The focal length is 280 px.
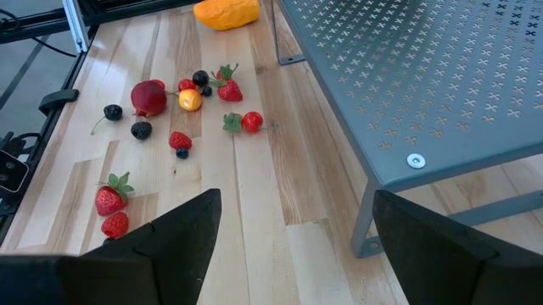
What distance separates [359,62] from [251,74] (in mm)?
252

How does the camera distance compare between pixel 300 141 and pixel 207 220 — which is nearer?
pixel 207 220

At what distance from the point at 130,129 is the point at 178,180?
5.11 inches

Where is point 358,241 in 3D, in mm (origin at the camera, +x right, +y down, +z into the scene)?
(73, 76, 237)

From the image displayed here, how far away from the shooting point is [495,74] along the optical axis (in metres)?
0.18

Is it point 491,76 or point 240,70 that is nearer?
point 491,76

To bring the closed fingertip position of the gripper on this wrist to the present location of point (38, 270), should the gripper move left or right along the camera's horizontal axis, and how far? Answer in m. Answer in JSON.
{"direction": "left", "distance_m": 0.041}

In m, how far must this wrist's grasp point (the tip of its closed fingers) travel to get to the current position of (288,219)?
0.18

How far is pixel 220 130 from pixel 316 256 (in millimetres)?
200

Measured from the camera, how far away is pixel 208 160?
0.34 m

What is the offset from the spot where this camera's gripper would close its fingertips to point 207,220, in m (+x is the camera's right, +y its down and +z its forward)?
(-0.032, 0.003, -0.019)

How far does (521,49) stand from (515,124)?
7.5 cm

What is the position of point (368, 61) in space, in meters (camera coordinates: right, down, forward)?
(0.071, -0.068, 0.204)

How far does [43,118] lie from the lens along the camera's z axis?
43.1 cm

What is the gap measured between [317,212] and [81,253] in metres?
0.25

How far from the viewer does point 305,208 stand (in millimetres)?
287

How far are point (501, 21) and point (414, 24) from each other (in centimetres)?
6.3

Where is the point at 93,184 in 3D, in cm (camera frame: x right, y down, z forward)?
(-22.2, 3.8, 34.0)

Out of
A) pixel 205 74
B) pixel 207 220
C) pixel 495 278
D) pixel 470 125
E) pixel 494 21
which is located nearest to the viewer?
pixel 495 278

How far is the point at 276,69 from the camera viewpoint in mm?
432

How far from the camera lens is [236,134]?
0.36 meters

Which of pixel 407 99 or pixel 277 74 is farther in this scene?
pixel 277 74

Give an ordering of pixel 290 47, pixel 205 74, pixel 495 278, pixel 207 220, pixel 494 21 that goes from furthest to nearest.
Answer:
pixel 290 47 → pixel 205 74 → pixel 494 21 → pixel 207 220 → pixel 495 278

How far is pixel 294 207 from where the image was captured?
0.950 ft

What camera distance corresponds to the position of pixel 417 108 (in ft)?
0.57

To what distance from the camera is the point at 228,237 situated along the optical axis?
0.914ft

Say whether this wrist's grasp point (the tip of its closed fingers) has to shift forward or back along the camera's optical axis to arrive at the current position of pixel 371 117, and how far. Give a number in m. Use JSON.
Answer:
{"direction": "forward", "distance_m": 0.065}
